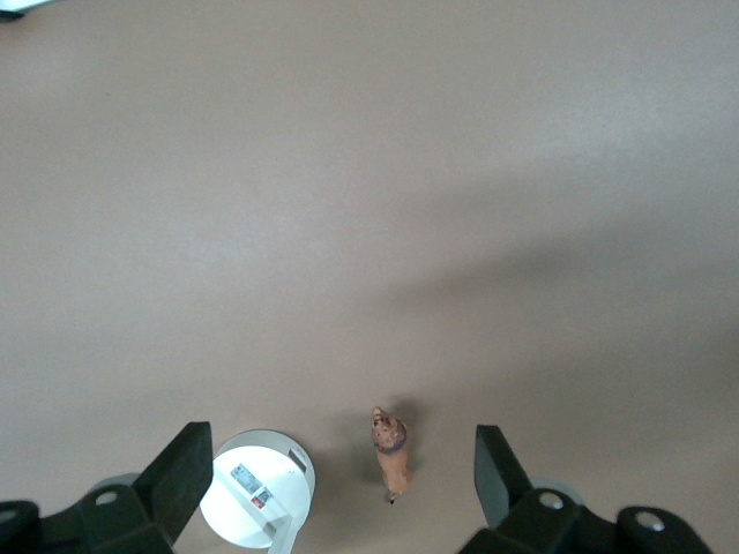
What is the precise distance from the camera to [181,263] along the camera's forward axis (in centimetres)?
47.1

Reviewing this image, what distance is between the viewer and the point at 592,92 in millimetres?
445

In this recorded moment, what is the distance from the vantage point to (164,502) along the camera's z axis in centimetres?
11.7

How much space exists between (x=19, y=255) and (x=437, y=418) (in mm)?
481

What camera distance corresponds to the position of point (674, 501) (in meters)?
0.504

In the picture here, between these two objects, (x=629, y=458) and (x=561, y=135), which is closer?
(x=561, y=135)

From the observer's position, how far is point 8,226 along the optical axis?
46.6cm

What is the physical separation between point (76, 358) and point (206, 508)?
21.6 centimetres

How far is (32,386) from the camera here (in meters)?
0.490

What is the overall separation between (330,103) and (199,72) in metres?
0.135

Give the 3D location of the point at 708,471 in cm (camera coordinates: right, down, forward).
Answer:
(37.7, 21.3, 49.9)

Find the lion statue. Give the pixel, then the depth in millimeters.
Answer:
(392, 454), 428 millimeters

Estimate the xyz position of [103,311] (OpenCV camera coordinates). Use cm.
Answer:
(-29.0, 3.1, 47.8)

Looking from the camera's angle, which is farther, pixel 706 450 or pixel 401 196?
pixel 706 450

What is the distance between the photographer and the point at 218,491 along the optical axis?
0.471 m

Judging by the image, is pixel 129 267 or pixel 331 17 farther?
pixel 129 267

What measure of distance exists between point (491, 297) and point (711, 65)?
0.314m

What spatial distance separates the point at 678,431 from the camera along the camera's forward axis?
0.493m
